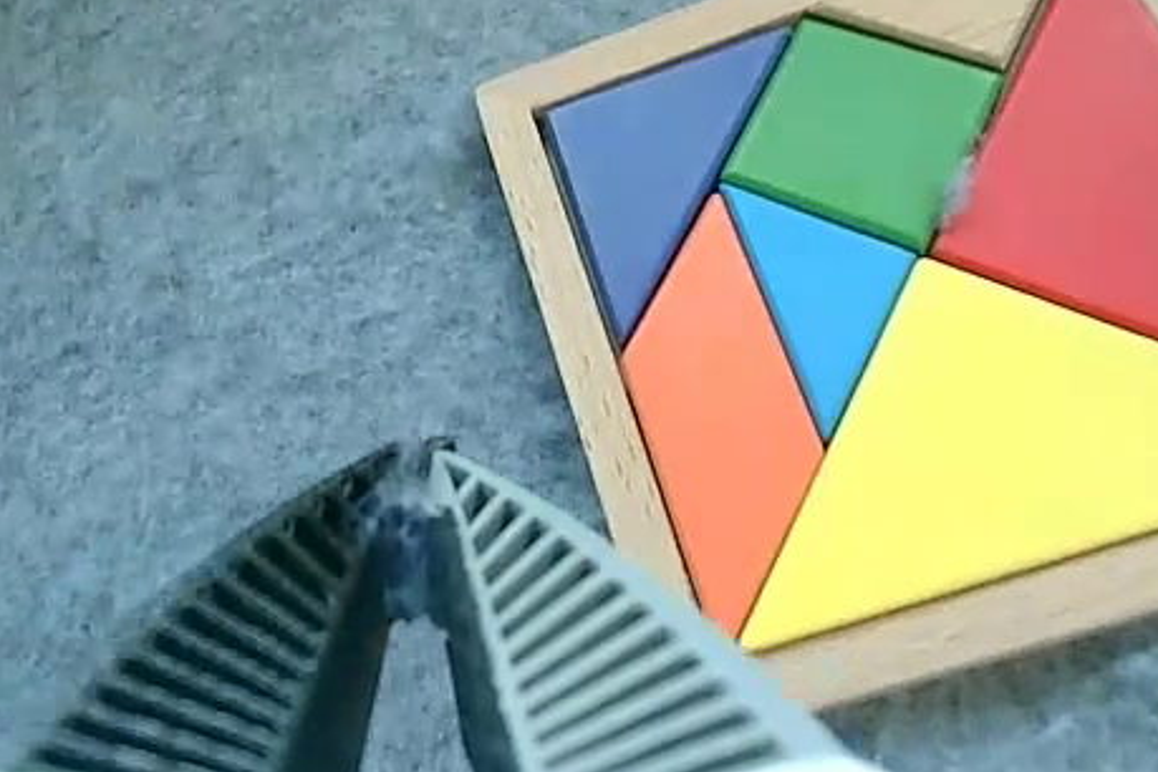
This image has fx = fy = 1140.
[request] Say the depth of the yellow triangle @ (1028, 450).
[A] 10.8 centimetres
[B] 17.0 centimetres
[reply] [B] 17.0 centimetres
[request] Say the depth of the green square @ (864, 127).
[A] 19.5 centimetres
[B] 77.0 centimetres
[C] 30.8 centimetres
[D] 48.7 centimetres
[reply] [A] 19.5 centimetres
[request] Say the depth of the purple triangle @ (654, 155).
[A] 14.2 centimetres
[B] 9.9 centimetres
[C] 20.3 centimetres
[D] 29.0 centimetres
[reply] [C] 20.3 centimetres
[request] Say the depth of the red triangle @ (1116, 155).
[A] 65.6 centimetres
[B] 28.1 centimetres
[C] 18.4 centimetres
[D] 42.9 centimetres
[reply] [C] 18.4 centimetres
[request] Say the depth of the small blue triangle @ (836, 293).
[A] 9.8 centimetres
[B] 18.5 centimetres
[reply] [B] 18.5 centimetres
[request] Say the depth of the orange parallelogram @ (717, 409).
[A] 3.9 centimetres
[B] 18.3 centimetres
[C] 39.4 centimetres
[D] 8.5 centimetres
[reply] [B] 18.3 centimetres
